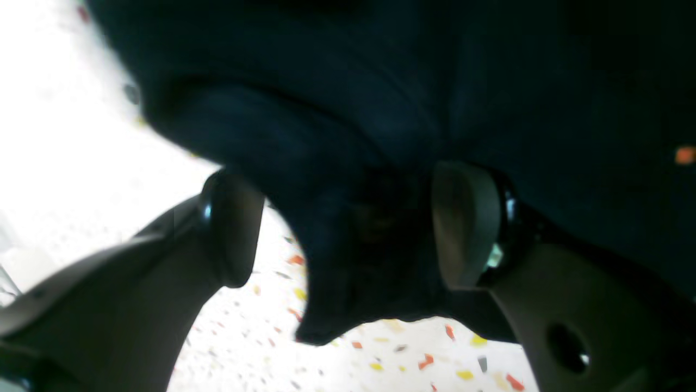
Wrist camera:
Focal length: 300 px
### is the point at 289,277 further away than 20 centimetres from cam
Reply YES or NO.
YES

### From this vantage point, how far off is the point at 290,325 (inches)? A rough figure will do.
~11 inches

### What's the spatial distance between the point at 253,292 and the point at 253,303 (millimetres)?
~16 millimetres

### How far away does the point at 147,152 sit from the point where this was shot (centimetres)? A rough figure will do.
~25 centimetres

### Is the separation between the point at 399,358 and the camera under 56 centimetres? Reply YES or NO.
YES

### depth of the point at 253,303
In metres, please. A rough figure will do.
~0.30 metres

